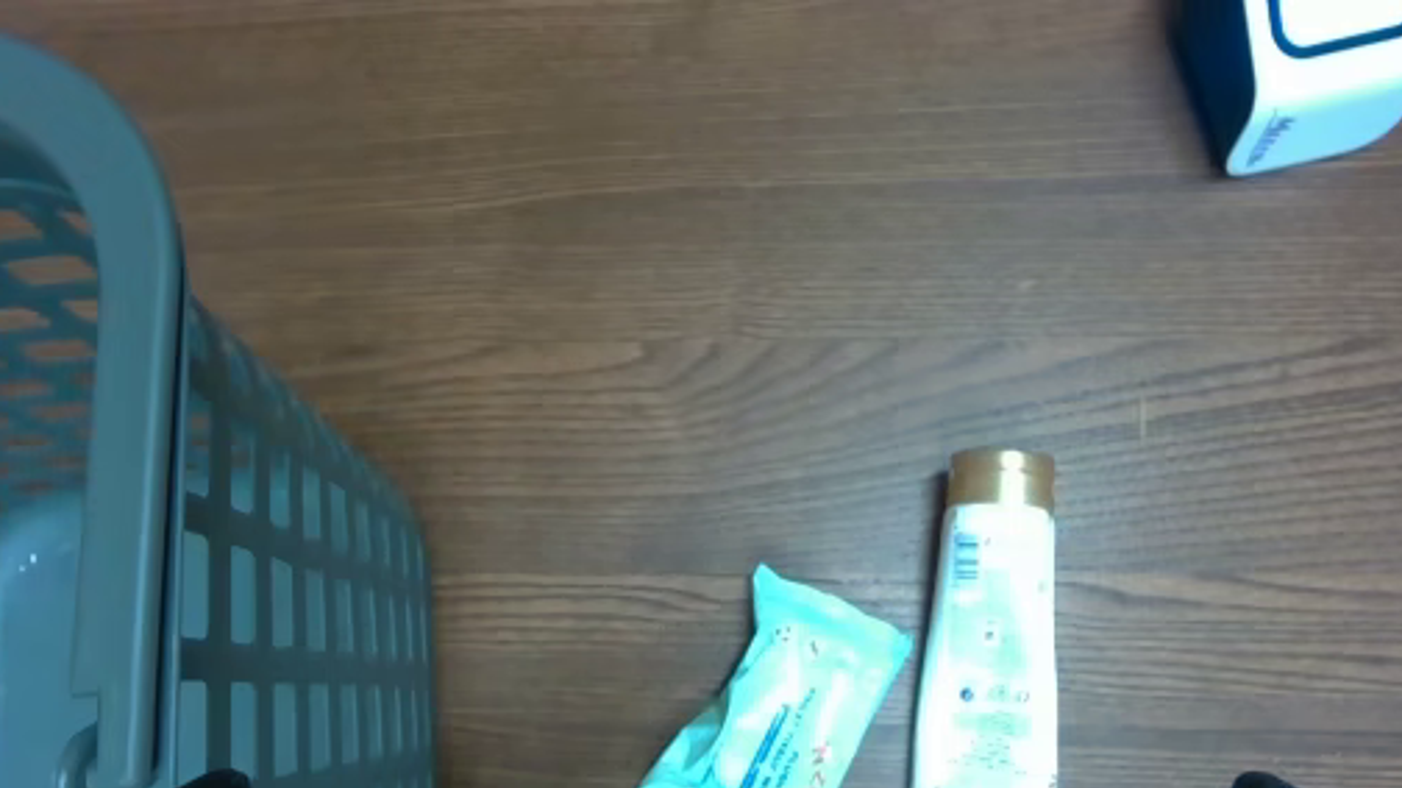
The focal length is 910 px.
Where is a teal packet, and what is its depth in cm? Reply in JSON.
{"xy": [749, 769], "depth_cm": 39.9}
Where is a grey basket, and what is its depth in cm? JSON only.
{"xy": [129, 572], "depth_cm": 17.1}
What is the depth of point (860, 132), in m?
0.493
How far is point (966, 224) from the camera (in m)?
0.477
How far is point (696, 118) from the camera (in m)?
0.501
